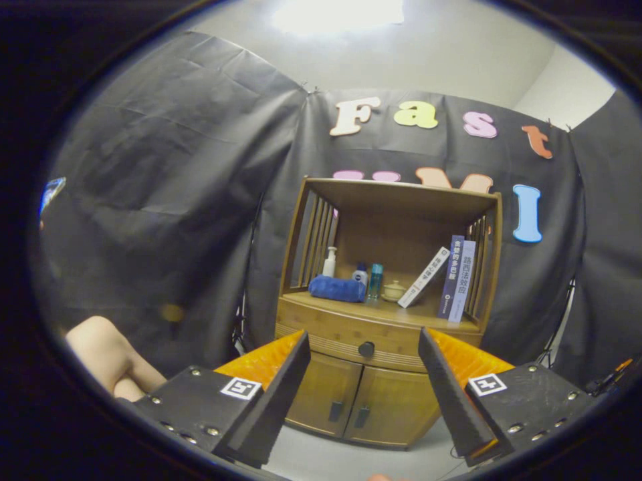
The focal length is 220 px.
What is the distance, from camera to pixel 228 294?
86.4cm

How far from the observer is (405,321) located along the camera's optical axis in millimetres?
470

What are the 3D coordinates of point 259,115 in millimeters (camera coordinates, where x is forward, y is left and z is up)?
(922, 359, 730)

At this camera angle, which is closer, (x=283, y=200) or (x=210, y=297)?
(x=210, y=297)

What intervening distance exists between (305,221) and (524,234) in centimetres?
97.8

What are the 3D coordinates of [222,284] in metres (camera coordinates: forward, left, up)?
(0.859, 0.432, -0.204)

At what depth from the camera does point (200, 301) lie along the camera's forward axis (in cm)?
76.2

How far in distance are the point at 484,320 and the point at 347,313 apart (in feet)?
1.119

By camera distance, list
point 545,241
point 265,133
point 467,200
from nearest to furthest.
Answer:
point 467,200 → point 545,241 → point 265,133

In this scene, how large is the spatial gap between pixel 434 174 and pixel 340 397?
3.454 ft

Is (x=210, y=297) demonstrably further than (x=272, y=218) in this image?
No

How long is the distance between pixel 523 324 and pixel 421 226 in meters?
0.706

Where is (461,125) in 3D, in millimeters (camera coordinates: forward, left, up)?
(851, -708, 743)

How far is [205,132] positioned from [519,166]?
146.0 cm

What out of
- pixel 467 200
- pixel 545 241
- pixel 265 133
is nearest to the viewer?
pixel 467 200

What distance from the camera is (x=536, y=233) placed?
2.003 feet

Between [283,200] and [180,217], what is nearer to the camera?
[180,217]

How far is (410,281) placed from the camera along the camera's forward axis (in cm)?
77.6

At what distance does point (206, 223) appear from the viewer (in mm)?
774

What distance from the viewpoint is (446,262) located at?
594mm

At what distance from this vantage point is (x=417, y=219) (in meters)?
0.807

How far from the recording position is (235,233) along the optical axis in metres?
0.915

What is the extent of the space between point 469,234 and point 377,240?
368 mm
